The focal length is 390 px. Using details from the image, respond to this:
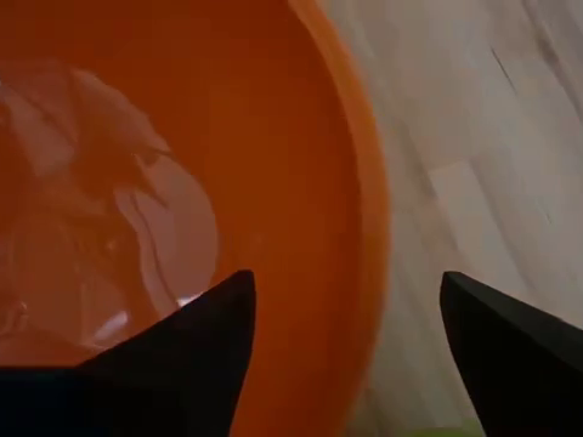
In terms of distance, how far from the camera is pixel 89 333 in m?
0.19

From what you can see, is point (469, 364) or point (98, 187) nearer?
point (469, 364)

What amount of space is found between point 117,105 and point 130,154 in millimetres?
26

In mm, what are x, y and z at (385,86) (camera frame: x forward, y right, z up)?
(201, 49, 68)

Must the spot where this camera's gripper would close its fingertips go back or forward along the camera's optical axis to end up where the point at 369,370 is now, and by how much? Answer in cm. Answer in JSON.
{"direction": "forward", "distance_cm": 7.2}

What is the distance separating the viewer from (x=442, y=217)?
19.0 centimetres

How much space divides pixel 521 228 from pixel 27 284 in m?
0.24

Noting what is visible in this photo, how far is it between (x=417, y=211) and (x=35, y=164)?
18.9 cm

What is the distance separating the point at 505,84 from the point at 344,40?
87mm

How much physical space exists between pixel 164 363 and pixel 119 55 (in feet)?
0.60

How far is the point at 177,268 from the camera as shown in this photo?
187 mm

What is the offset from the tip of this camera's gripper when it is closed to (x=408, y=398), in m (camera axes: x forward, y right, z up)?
(0.069, 0.038, -0.064)

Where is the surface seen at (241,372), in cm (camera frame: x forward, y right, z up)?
(9.5, -1.2, -3.7)

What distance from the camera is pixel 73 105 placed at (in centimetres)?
20.2

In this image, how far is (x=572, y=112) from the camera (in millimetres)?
196

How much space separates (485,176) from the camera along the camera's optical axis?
0.632 ft

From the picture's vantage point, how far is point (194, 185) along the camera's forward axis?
0.629 ft

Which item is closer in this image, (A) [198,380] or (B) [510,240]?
(A) [198,380]

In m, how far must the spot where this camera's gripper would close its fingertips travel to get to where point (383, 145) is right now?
0.11

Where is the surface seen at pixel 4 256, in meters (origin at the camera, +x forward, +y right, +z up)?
(0.193, -0.137, -0.018)

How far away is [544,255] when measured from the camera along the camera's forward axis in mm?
186

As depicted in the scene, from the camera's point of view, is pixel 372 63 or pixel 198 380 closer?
pixel 198 380

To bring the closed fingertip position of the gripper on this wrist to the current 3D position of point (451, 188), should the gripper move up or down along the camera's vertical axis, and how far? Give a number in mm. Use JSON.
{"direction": "up", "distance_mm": 34}

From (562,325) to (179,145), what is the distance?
17.1cm

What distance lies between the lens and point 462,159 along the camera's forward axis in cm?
19.4
